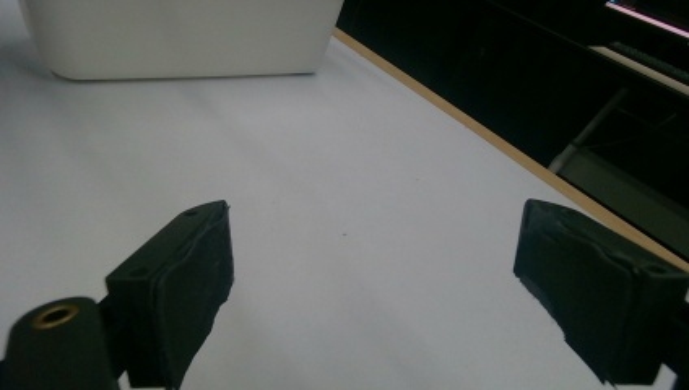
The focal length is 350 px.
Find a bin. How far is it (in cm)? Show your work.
Location: (177, 41)
Edge pixels: (34, 40), (329, 40)
Apparent span = 329 - 34 = 295 px
Real span: about 25.7 cm
Depth = focal length * real span / apparent span = 350 * 25.7 / 295 = 30.5 cm
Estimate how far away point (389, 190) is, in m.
0.30
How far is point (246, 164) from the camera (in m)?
0.27
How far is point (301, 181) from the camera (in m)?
0.27
